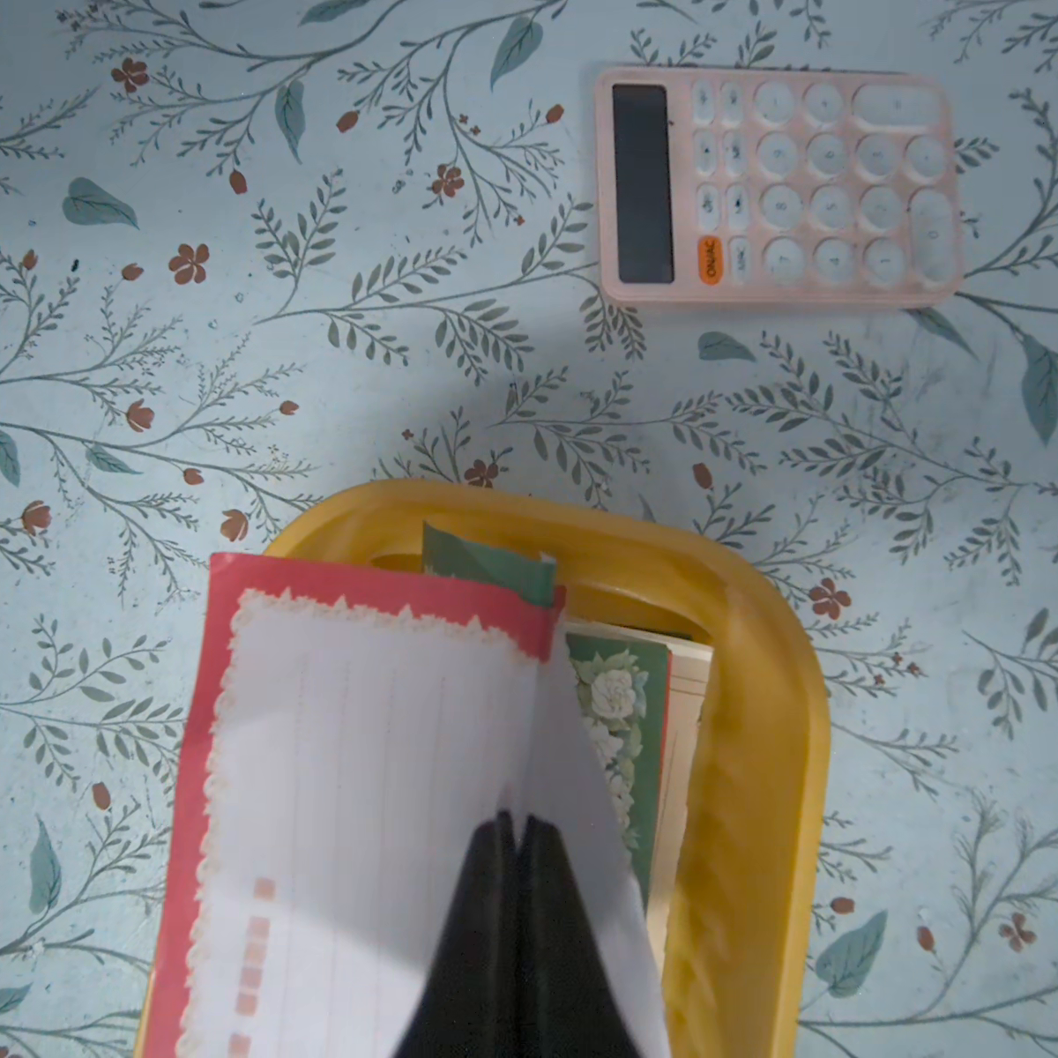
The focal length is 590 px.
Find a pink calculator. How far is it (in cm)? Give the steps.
Pixel: (775, 182)
Edges: (598, 184), (956, 192)
Size in pixels = sqrt((956 - 598)**2 + (192 - 184)**2) = 358 px
Actual size ~ 14.2 cm
Distance from the camera = focal length * actual size / size in pixels = 590 * 14.2 / 358 = 23.4 cm
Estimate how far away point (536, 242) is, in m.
0.241
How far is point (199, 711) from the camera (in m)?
0.112
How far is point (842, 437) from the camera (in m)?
0.234
